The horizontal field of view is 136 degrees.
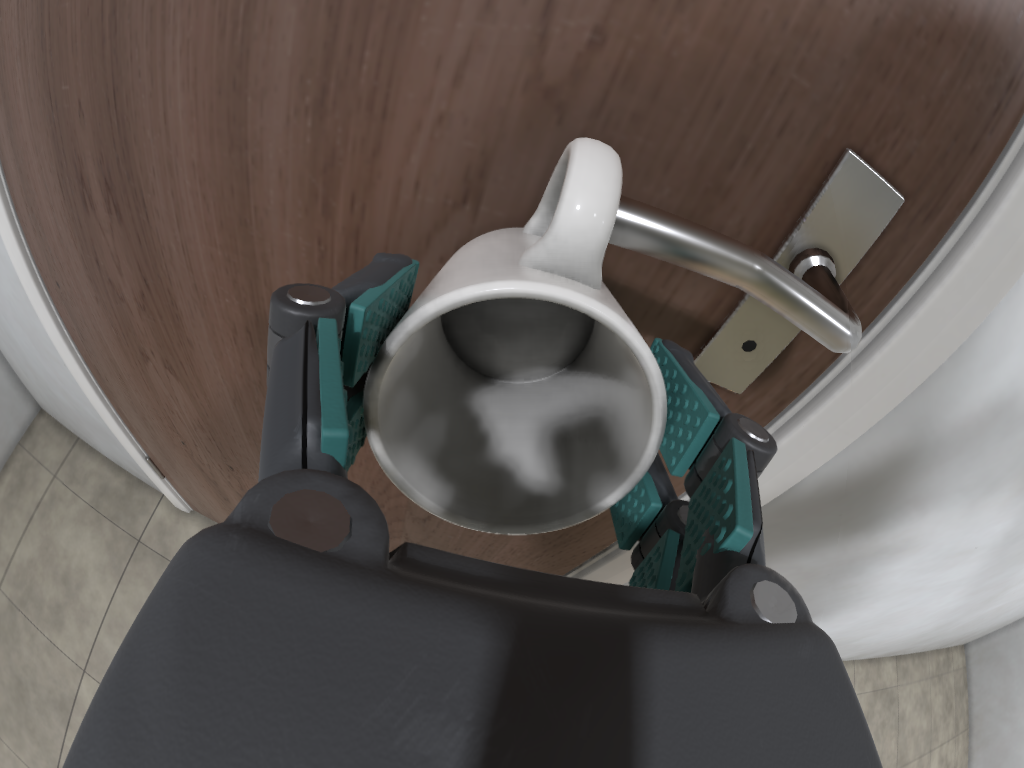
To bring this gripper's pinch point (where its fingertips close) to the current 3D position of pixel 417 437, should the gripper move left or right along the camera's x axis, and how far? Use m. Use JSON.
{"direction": "left", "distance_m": 0.032}

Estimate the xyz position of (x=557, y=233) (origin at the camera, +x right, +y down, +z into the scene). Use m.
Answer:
(0.010, -0.035, 0.095)

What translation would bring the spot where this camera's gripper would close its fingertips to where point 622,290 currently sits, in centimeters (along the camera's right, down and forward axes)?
(5.4, -4.8, 7.9)

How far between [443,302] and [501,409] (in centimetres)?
9.5

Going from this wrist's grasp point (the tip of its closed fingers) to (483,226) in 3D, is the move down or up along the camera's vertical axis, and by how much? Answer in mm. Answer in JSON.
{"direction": "up", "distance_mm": 76}

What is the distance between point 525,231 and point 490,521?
10.4 cm

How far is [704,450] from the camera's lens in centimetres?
9.8

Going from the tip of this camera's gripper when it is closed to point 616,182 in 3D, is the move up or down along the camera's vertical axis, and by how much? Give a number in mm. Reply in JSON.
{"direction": "up", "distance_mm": 49}

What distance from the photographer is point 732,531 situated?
0.059 m

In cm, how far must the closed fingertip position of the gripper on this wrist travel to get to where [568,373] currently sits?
6.8

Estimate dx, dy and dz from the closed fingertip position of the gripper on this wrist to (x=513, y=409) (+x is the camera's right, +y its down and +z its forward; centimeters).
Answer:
(-0.1, 1.0, 5.5)

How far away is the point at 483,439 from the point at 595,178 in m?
0.103

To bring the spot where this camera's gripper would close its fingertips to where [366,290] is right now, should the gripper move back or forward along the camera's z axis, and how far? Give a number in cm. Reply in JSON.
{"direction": "back", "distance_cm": 3.7}

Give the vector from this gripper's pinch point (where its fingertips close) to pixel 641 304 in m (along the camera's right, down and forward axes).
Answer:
(0.065, -0.041, 0.083)

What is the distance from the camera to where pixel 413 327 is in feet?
0.314

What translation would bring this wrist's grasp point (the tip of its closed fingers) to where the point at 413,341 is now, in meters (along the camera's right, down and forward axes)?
(-0.034, -0.015, 0.011)

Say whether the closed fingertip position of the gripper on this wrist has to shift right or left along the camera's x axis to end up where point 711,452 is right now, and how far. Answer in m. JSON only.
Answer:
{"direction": "right", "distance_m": 0.046}

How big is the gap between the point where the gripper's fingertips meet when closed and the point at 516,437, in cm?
4.3

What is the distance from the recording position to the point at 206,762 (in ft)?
0.047

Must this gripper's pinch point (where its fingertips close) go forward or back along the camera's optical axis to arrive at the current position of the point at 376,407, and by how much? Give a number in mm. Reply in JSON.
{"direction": "back", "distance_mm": 21}
